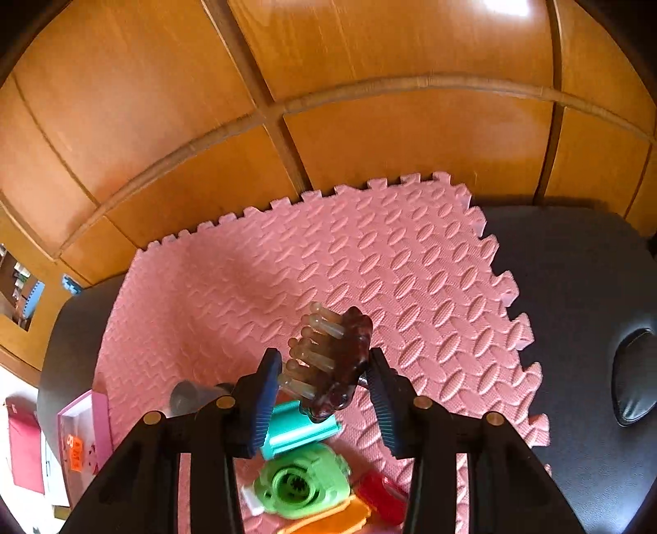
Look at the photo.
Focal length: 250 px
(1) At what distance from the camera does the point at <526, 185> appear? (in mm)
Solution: ~275 mm
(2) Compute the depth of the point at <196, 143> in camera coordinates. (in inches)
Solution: ~10.2 in
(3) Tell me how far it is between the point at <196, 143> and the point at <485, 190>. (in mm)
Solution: ~409 mm
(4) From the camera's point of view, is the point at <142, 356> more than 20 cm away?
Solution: Yes
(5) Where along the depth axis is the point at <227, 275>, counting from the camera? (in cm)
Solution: ~28.9 cm
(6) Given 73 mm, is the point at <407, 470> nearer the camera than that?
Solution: No
